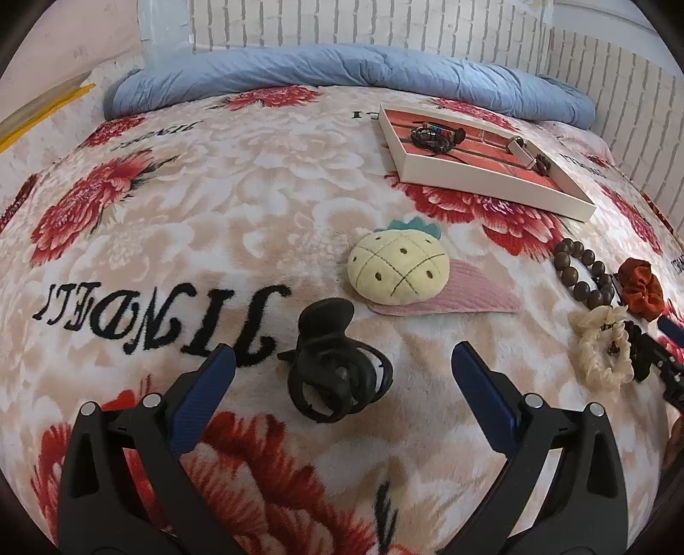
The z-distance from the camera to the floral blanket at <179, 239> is 19.0 cm.
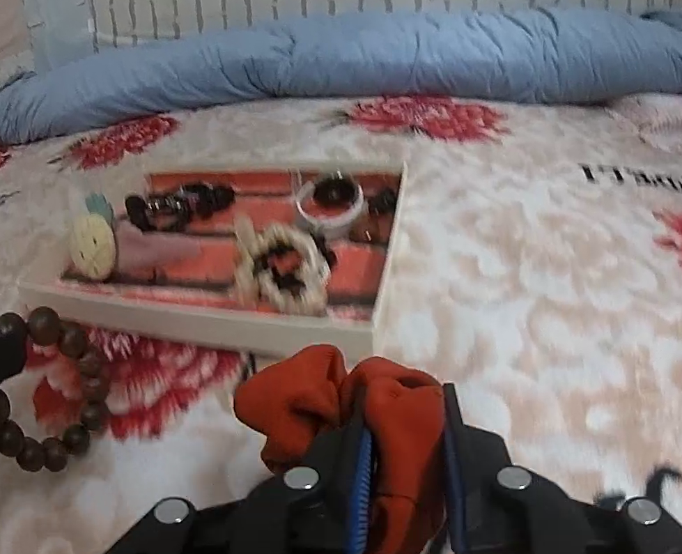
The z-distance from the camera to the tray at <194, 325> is 27.4 cm.
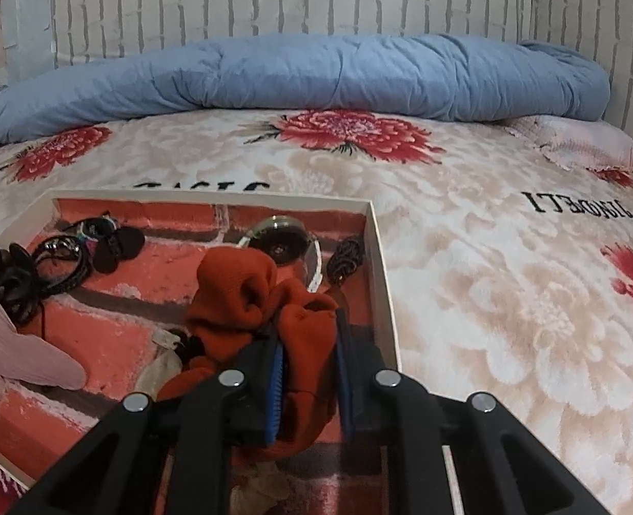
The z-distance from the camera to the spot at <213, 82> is 52.4 cm.
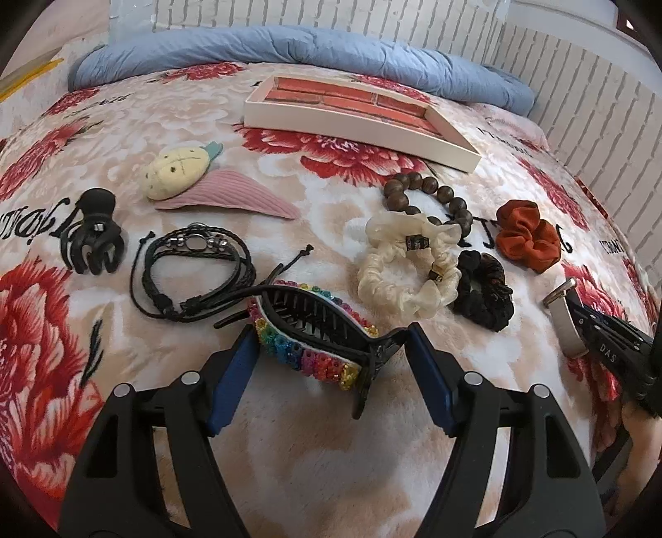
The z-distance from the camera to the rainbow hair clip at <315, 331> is 10.5 cm.
